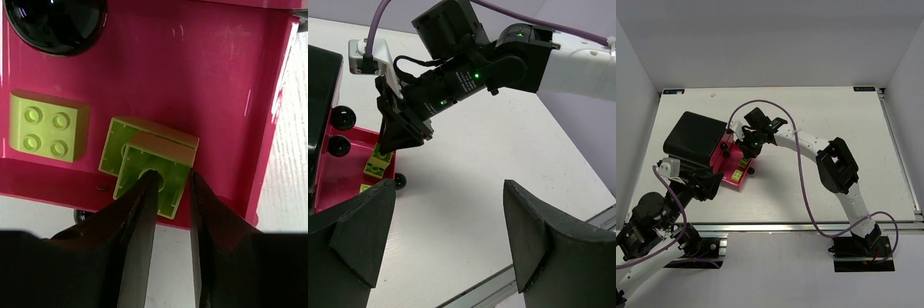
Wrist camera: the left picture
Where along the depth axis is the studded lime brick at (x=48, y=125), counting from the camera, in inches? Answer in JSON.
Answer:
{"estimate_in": 6.8}
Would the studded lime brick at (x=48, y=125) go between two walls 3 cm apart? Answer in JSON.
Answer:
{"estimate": false}
